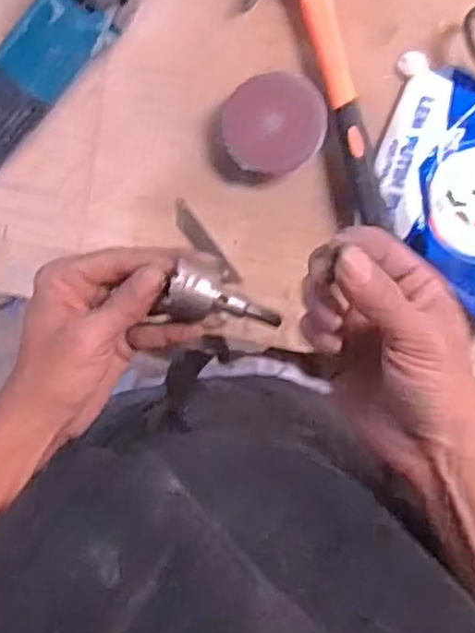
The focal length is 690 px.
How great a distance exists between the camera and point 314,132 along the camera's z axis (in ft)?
1.740

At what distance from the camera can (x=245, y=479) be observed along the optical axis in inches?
15.59

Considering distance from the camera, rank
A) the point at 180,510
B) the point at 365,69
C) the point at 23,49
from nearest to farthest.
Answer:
the point at 180,510 < the point at 23,49 < the point at 365,69

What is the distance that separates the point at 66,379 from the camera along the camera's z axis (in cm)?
41.1

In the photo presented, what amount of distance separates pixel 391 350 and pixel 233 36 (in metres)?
0.312

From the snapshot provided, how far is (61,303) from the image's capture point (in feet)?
1.365

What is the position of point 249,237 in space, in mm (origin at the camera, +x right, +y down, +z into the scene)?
(8, -69, 574)

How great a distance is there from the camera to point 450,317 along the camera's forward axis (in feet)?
1.296

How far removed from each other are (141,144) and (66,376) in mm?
238

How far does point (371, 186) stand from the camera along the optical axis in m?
0.536

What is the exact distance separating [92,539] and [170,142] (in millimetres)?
331

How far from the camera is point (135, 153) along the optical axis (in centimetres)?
56.8

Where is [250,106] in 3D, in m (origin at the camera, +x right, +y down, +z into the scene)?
(0.010, -0.167, 0.527)

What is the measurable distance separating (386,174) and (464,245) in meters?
0.080

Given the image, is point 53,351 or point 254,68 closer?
point 53,351

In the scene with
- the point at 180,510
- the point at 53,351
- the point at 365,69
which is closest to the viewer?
the point at 180,510

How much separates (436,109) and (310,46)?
0.366 ft

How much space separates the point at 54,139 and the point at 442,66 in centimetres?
32.2

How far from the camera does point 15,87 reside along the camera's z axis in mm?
503

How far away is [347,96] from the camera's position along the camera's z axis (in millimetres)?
530

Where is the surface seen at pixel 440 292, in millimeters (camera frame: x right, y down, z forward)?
(113, -17, 401)

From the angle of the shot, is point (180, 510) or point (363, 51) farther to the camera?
point (363, 51)
